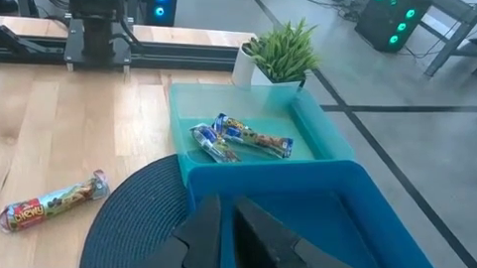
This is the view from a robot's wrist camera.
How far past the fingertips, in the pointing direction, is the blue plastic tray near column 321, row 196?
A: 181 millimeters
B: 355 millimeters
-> B
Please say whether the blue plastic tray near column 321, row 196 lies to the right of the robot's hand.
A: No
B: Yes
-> B
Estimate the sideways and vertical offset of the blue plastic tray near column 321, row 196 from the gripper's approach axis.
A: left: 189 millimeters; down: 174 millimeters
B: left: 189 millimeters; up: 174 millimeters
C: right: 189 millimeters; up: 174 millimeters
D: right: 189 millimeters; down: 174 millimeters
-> D
